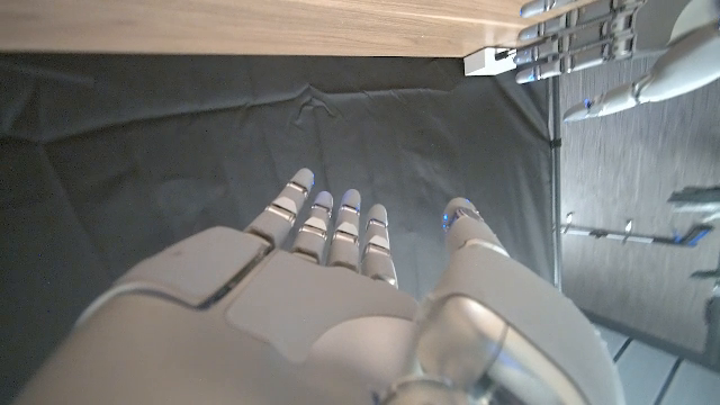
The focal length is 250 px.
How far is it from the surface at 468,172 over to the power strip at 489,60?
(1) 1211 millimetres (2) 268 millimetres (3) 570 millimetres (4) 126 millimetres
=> 2
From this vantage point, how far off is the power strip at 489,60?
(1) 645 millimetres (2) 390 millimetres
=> 1
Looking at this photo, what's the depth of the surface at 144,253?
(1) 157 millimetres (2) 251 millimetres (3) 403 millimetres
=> 3
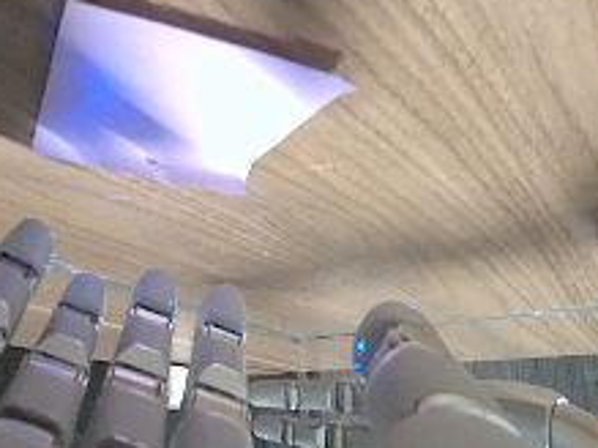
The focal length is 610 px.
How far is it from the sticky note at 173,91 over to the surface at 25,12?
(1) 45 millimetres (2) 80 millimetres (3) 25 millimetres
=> 1
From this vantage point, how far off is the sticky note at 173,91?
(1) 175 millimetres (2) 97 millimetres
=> 1
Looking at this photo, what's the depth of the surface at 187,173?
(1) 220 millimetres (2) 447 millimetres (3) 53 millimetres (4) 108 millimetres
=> 1
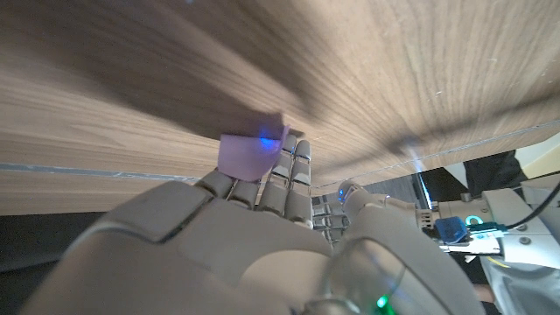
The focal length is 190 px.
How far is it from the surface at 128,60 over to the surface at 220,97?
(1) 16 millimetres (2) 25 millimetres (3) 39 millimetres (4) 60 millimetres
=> 3
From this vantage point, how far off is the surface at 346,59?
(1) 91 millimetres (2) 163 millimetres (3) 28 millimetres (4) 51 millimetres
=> 1
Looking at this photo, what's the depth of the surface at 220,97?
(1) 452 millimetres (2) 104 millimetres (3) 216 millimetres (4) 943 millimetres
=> 2
